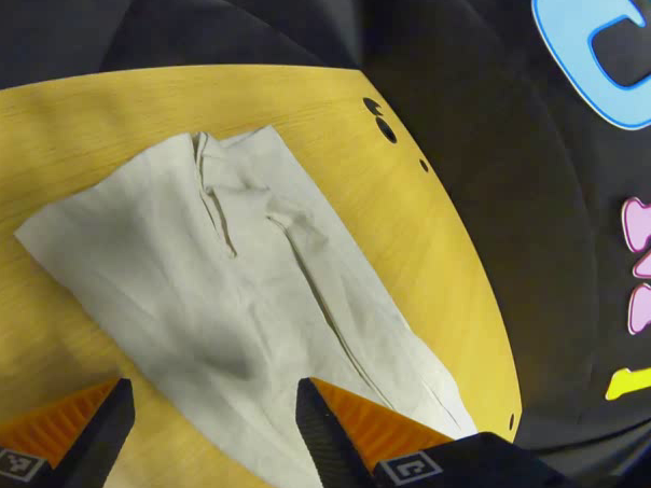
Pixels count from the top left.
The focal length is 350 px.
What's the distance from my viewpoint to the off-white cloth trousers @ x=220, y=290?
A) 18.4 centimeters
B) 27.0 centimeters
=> A
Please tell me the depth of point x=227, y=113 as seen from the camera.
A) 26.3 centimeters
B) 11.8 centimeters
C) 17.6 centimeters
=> A
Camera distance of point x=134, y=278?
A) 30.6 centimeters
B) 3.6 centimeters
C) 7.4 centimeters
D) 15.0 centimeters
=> D
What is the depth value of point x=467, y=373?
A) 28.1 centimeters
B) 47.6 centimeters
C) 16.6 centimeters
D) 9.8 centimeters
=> B
